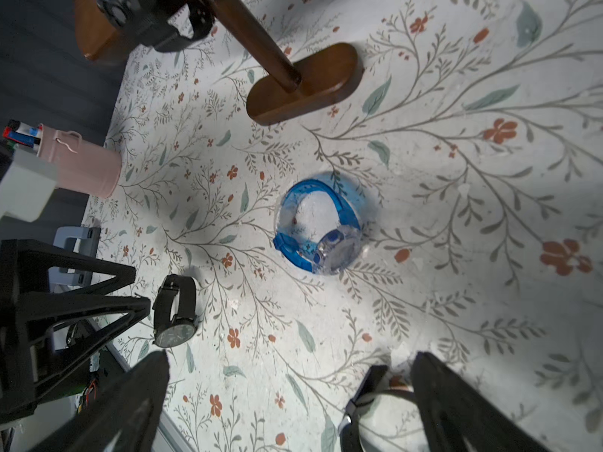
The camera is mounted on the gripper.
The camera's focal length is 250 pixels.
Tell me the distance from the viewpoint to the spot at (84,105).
The spot at (84,105) lies at roughly 56.3 cm from the camera.
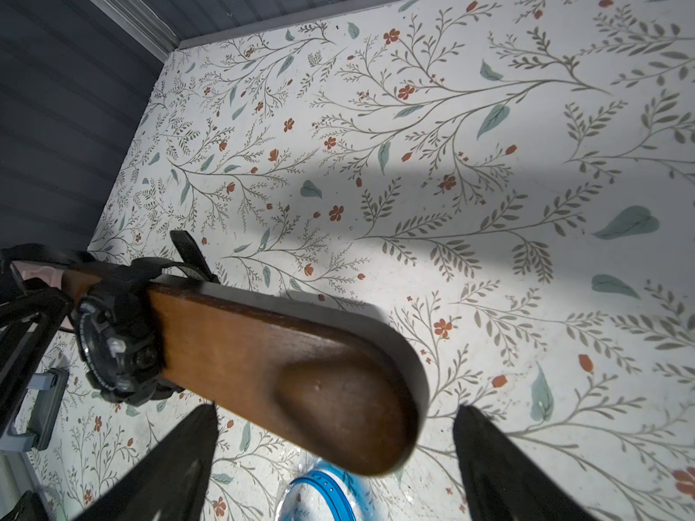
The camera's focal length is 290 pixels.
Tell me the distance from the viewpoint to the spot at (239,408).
The spot at (239,408) lies at roughly 11.8 cm from the camera.
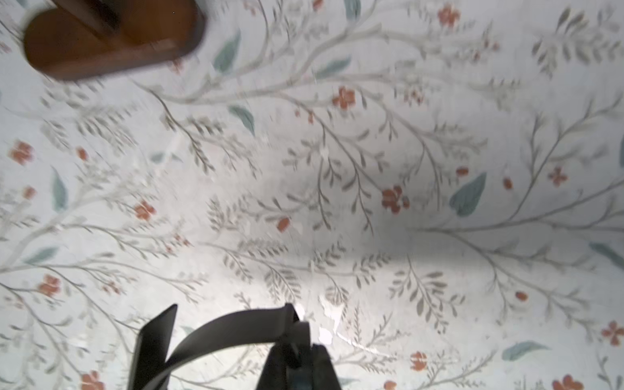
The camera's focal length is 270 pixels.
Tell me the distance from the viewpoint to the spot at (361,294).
The spot at (361,294) lies at roughly 18.7 cm from the camera.
